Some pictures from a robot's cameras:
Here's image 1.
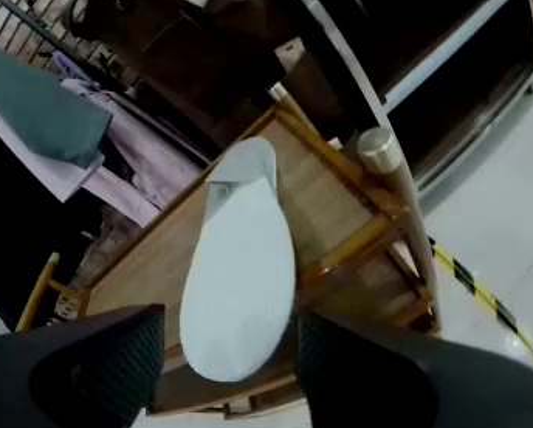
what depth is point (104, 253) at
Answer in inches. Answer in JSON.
{"answer_in": 33.5}
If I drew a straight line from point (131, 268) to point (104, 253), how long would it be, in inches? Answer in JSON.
{"answer_in": 24.4}
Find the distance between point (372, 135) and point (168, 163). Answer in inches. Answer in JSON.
{"answer_in": 16.6}
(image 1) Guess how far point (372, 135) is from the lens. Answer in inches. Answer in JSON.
{"answer_in": 5.6}
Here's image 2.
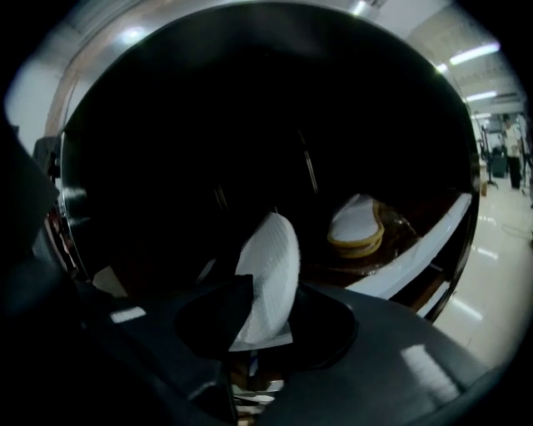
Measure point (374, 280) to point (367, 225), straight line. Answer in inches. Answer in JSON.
{"answer_in": 3.2}
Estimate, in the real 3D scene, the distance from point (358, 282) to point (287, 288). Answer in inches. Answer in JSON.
{"answer_in": 3.7}
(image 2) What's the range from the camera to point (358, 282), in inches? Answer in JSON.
{"answer_in": 4.3}
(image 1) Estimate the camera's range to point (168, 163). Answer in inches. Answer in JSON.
{"answer_in": 18.0}
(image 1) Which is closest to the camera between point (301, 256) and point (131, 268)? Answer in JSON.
{"answer": "point (301, 256)"}
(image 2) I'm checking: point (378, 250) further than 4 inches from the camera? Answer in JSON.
{"answer": true}
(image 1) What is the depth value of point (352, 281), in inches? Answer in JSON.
{"answer_in": 15.1}
